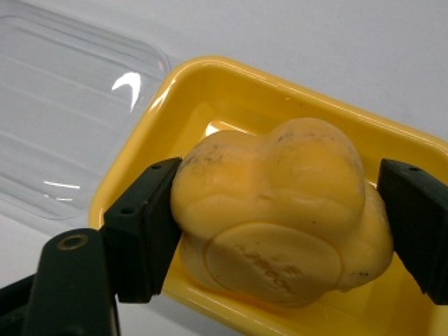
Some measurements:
**When the yellow tray at (x=216, y=94) is moved over to the lumpy yellow toy, does it end up farther from the camera or closer to it?
1. closer
2. farther**
1

**Toward the lumpy yellow toy, does the yellow tray at (x=216, y=94) need to move up or down in the image?
1. down
2. up**
1

**Is the lumpy yellow toy narrow enough to fit between fingers that open to 3.8 cm?
1. No
2. Yes**
1

